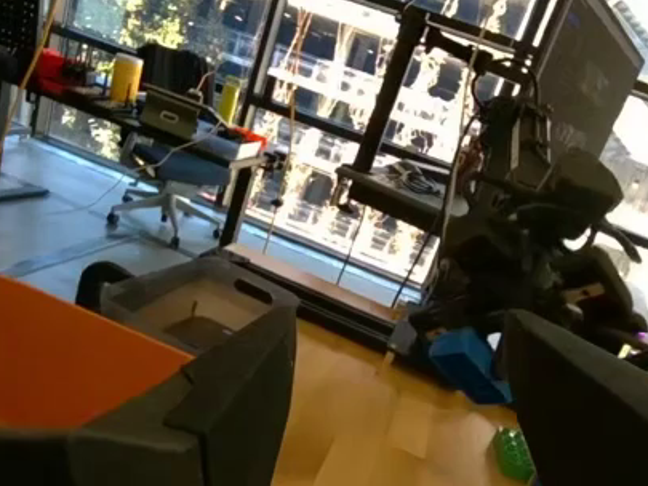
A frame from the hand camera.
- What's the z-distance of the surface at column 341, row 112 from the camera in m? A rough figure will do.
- 3.5 m.
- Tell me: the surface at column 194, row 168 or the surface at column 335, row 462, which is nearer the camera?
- The surface at column 335, row 462.
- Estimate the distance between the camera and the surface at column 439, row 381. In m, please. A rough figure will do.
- 0.7 m.
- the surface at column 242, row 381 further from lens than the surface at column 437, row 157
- No.
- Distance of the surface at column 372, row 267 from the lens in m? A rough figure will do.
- 3.6 m.
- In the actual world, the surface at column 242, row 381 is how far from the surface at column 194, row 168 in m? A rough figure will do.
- 2.7 m.
